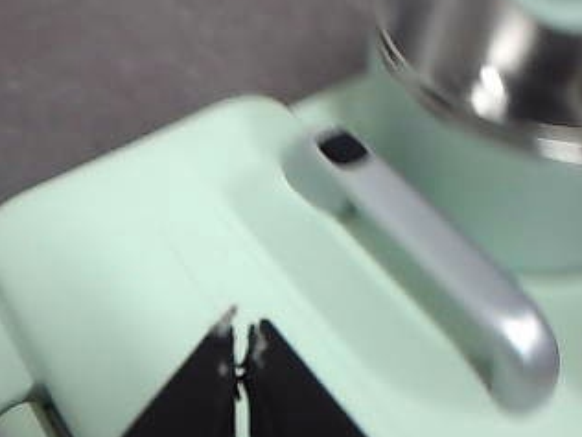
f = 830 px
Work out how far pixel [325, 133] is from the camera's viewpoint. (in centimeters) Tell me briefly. Somewhere near 35.8cm.
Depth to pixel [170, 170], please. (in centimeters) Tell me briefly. Pixel [170, 170] sits about 38.7cm away.
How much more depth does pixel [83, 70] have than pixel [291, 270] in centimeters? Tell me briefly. It's 20.5cm farther away.
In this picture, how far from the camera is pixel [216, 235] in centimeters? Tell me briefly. The depth is 36.4cm.
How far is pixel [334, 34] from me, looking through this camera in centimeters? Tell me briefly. Its depth is about 59.5cm.
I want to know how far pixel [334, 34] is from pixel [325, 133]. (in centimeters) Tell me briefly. 25.6cm or so.
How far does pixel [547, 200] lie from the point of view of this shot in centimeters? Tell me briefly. 35.5cm from the camera.
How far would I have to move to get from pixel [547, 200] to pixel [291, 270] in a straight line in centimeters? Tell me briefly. Approximately 11.0cm.
